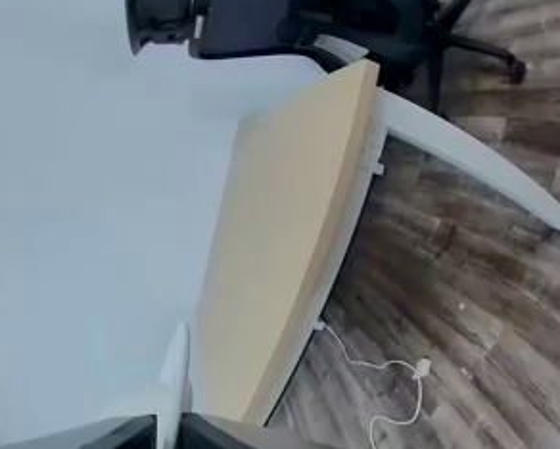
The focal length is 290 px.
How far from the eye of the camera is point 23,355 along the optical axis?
1.249m

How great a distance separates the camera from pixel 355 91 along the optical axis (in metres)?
0.442

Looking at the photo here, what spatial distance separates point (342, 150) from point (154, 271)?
1215mm

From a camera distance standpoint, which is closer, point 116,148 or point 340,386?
point 116,148

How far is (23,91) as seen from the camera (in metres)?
0.982

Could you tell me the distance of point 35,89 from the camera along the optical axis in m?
1.000

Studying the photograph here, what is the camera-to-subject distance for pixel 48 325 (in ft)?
4.141

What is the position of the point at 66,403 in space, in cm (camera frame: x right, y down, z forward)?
(-145.3, 128.0, 142.0)

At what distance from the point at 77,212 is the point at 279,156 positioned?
3.511 ft

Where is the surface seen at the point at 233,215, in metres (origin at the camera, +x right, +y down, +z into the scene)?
(-0.170, -0.034, 1.082)

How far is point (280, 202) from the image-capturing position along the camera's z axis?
661mm

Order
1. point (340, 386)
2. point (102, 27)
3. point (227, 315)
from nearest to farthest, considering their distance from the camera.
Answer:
1. point (227, 315)
2. point (102, 27)
3. point (340, 386)

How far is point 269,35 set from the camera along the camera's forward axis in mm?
963

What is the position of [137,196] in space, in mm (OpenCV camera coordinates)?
(-656, -151, 1262)

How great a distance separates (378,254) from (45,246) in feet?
5.561

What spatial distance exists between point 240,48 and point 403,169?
88.0 cm

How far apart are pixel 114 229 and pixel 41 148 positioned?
0.544 m

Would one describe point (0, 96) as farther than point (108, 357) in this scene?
No

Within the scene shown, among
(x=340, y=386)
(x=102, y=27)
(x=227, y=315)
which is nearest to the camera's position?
(x=227, y=315)

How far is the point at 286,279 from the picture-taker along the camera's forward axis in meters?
0.543

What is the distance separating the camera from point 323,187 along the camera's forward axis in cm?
49.5

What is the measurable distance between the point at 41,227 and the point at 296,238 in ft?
4.428
